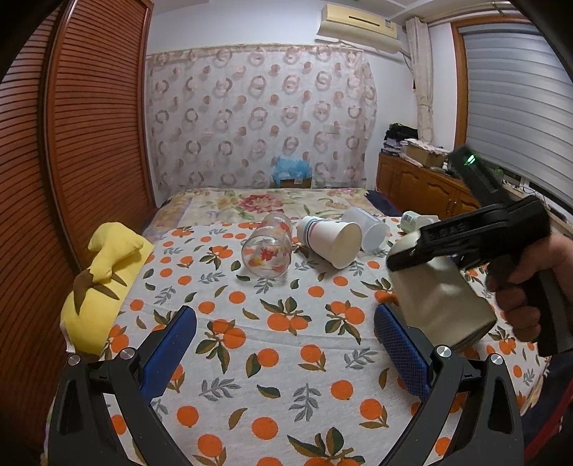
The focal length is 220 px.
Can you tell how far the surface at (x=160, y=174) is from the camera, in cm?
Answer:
193.5cm.
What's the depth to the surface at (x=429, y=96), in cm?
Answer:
150.7cm.
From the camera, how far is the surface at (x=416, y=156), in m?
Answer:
1.610m.
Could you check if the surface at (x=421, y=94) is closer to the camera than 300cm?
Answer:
Yes.
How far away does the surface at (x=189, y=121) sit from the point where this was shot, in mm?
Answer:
1733mm.
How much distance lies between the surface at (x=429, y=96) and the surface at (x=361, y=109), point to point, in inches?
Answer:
30.7in.
